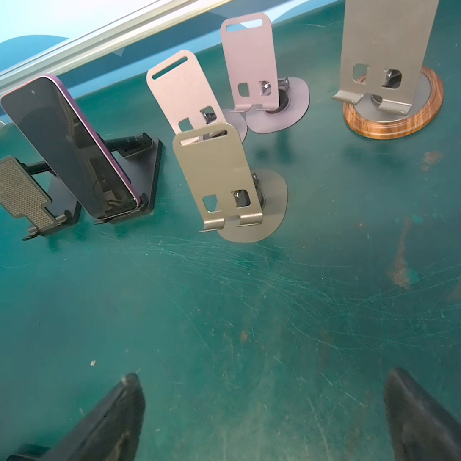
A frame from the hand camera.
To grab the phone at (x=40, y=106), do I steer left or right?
left
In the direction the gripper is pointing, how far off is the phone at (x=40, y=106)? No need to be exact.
9 in
